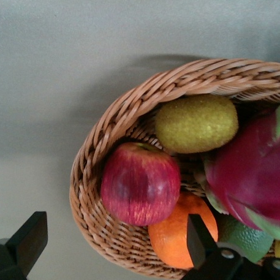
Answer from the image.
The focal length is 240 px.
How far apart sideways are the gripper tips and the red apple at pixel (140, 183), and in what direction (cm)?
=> 1.7 cm right
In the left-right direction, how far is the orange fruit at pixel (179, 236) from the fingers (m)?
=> 0.055 m right
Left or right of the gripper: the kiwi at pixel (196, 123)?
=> right
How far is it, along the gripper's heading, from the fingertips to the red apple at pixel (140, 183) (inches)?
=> 0.9 in
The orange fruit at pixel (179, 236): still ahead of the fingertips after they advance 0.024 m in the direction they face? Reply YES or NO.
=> YES
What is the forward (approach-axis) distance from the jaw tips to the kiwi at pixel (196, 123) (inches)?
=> 0.8 in
